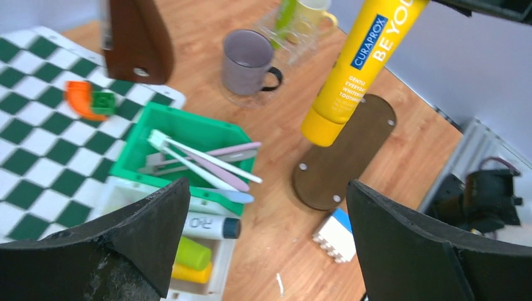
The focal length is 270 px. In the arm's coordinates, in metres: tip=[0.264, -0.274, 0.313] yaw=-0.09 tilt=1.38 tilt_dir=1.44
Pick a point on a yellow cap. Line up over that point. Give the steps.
Yellow cap: pixel (320, 130)
Spot straight below the gripper: (230, 251)
Offset right in the image ≈ 0.042 m
Offset up in the image ≈ 0.054 m
Image right, in the arm's axes = (cos(yaw), sin(yaw)) = (cos(-0.09), sin(-0.09)) = (0.996, -0.090)
Image up, in the arm's axes = (-sin(yaw), cos(yaw)) = (0.090, 0.996)
Move = offset right * image right + offset up * image up = 0.042 * (0.996, -0.090) + 0.054 * (0.090, 0.996) = (0.047, 0.050) m
Goal = tip + move = (0.264, -0.274) + (0.047, 0.050) = (0.311, -0.224) m
Length of the move = sqrt(0.047^2 + 0.050^2) = 0.069 m
Already lined up (within 0.02 m)? 0.069 >= 0.02, so no
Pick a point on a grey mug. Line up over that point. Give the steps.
Grey mug: pixel (248, 49)
Spot straight below the gripper: (230, 251)
Offset right in the image ≈ 0.004 m
Offset up in the image ≈ 0.358 m
Image right, in the arm's axes = (cos(yaw), sin(yaw)) = (cos(-0.09), sin(-0.09)) = (0.996, -0.090)
Image up, in the arm's axes = (-sin(yaw), cos(yaw)) = (0.090, 0.996)
Move = offset right * image right + offset up * image up = 0.004 * (0.996, -0.090) + 0.358 * (0.090, 0.996) = (0.036, 0.356) m
Goal = tip + move = (0.264, -0.274) + (0.036, 0.356) = (0.300, 0.082) m
Length of the move = sqrt(0.036^2 + 0.356^2) = 0.358 m
Already lined up (within 0.02 m)? 0.358 >= 0.02, so no
